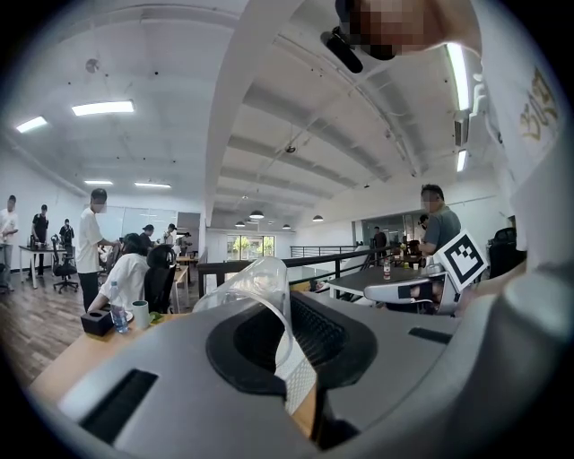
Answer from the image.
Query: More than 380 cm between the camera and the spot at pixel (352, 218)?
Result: yes
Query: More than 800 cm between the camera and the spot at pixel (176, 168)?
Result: no
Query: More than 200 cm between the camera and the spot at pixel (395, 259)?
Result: yes
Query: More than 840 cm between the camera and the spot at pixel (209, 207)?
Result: no
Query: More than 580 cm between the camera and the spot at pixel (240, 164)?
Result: no
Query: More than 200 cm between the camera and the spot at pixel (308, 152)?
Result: yes
